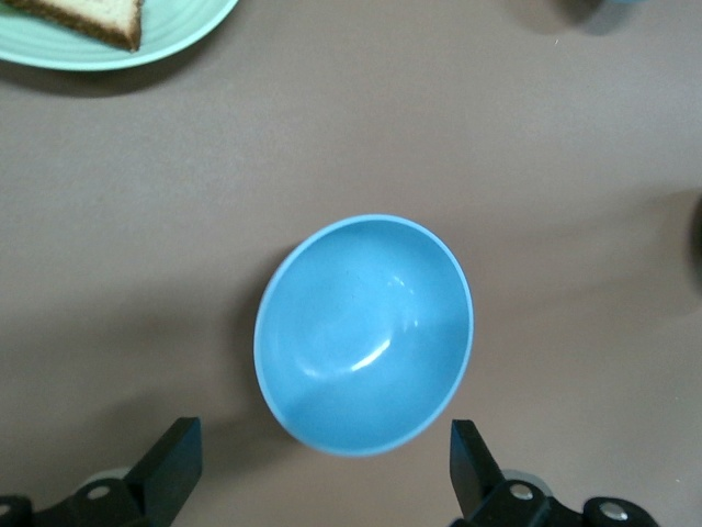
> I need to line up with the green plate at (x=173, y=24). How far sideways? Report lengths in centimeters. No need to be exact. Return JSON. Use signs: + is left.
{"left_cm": 9}
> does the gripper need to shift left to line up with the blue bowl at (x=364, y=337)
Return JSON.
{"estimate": false}
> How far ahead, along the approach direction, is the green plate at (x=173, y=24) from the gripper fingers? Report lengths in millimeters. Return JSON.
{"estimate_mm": 75}
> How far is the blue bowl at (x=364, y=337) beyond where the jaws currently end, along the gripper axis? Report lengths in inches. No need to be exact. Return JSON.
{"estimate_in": 5}
